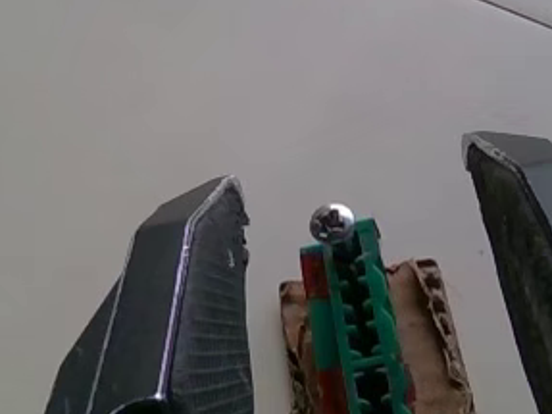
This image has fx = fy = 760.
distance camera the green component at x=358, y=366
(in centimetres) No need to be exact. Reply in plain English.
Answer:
Relative to the camera, the green component at x=358, y=366 sits at a depth of 10 cm.
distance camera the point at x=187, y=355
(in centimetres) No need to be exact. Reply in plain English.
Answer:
Relative to the camera, the point at x=187, y=355 sits at a depth of 7 cm.
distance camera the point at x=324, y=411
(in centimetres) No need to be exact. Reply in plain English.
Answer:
Relative to the camera, the point at x=324, y=411 sits at a depth of 11 cm.
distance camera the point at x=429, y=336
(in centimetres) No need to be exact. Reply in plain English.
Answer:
Relative to the camera, the point at x=429, y=336 sits at a depth of 12 cm.
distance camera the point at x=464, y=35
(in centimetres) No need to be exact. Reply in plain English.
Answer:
Relative to the camera, the point at x=464, y=35 sits at a depth of 16 cm.
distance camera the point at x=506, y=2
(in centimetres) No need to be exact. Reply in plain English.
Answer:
Relative to the camera, the point at x=506, y=2 sits at a depth of 16 cm.
